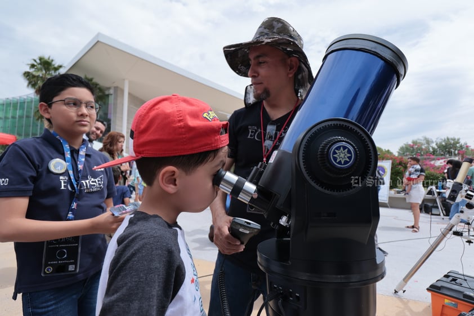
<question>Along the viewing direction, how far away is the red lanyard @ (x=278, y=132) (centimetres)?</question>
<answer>It's 115.3cm away.</answer>
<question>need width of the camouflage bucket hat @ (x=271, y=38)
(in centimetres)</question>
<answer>About 28.4cm.</answer>
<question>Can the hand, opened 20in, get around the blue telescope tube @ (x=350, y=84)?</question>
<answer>yep</answer>
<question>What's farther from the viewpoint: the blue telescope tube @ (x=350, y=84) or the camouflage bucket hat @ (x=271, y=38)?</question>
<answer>The camouflage bucket hat, it's more distant.</answer>
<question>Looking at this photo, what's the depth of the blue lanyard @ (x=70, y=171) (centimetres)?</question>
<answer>Approximately 105.6cm.</answer>
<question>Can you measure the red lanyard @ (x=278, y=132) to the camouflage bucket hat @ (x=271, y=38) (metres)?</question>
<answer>Around 0.325m, point to point.</answer>
